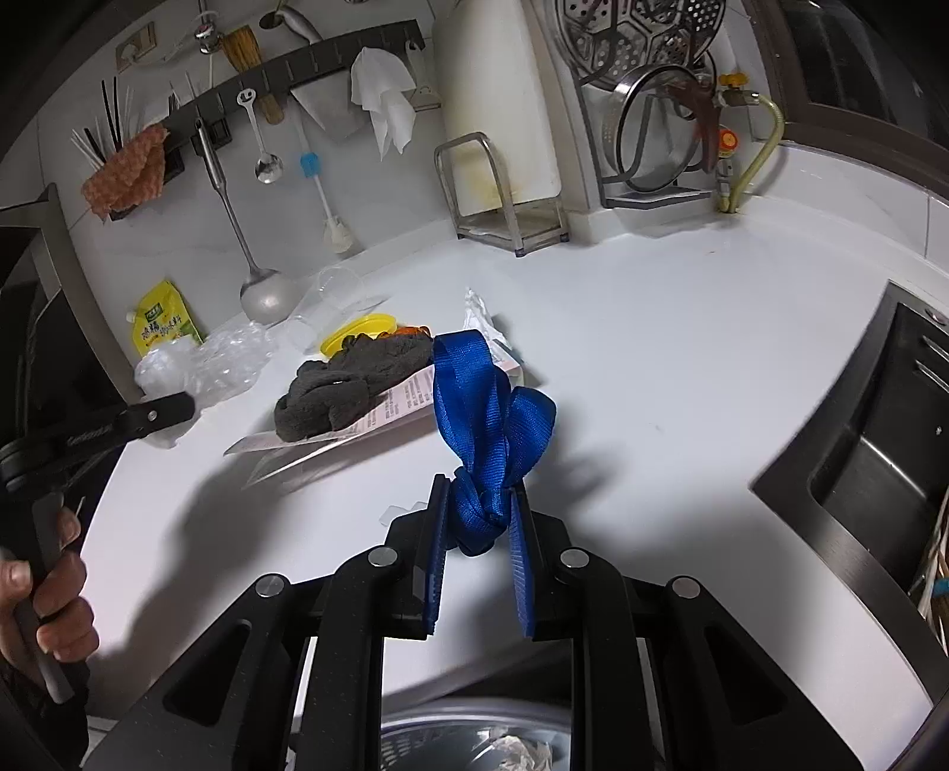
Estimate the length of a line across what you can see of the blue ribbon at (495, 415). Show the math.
Physical size ~ 5.9 cm
Edge pixels: (489, 346), (506, 526)
Size in pixels = sqrt((506 - 489)**2 + (526 - 346)**2) = 181 px
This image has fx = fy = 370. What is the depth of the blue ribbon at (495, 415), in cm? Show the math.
Depth = focal length * physical size / size in pixels = 370 * 5.9 / 181 = 12.1 cm
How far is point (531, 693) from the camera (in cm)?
9.6
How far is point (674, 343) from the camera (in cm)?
21.9
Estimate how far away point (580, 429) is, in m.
0.186
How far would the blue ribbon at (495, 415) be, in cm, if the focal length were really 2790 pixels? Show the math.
Depth = focal length * physical size / size in pixels = 2790 * 5.9 / 181 = 90.9 cm
